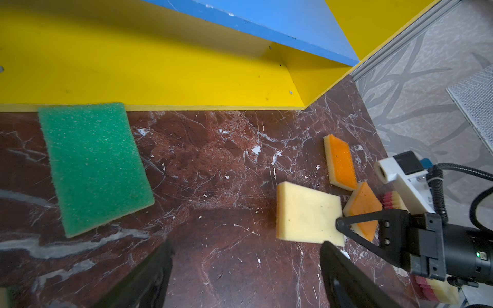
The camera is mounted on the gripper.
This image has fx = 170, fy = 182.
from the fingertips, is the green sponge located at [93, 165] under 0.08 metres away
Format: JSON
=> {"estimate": false}
